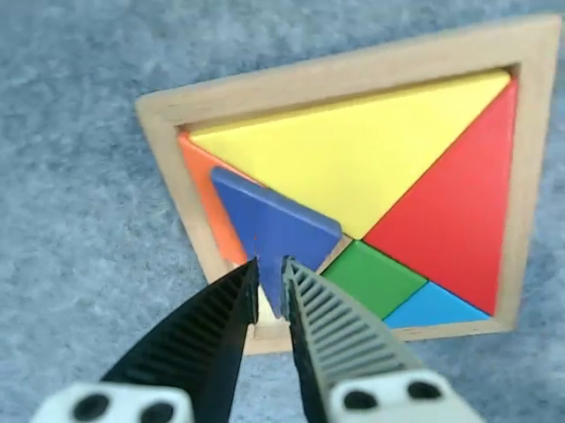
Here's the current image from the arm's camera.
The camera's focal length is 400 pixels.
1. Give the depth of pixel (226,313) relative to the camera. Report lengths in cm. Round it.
10 centimetres
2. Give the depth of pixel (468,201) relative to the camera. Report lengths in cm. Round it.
13 centimetres
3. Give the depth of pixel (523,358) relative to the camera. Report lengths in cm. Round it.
18 centimetres
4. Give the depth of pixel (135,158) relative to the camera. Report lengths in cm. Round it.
14 centimetres
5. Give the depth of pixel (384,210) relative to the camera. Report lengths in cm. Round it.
13 centimetres
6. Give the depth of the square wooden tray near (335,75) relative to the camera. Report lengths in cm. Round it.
11 centimetres
